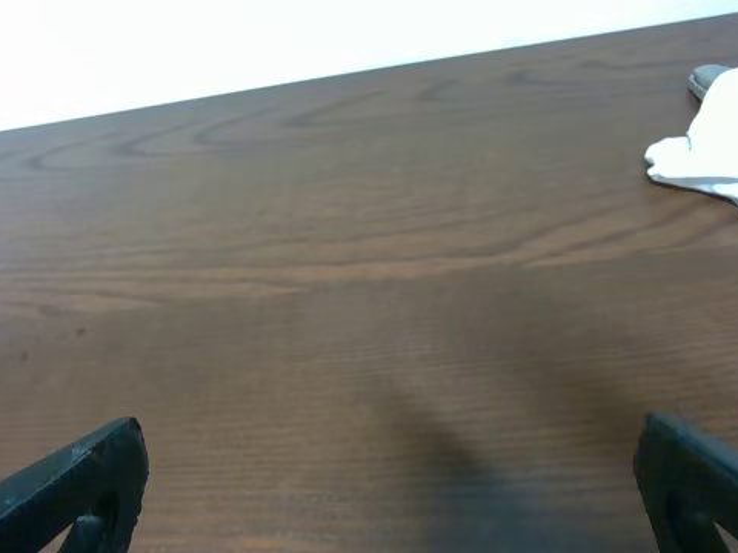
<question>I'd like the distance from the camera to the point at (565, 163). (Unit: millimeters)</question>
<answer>I'd say 375 millimeters.</answer>
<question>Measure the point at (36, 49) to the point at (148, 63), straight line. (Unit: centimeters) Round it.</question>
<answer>~13 centimeters</answer>
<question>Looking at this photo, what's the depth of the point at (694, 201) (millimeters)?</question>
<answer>Looks like 319 millimeters.</answer>
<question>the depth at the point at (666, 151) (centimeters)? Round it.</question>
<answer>34 centimeters or so.</answer>
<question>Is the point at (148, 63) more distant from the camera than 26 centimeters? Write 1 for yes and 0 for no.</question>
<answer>1</answer>
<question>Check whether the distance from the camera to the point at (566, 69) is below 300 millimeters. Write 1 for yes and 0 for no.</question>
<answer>0</answer>
